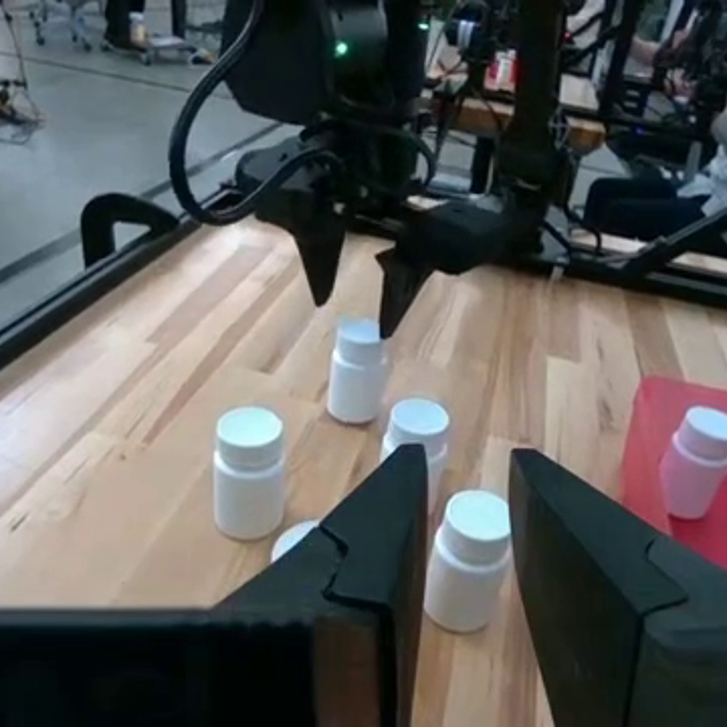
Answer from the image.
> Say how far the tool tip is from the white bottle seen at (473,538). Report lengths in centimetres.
21.6 centimetres
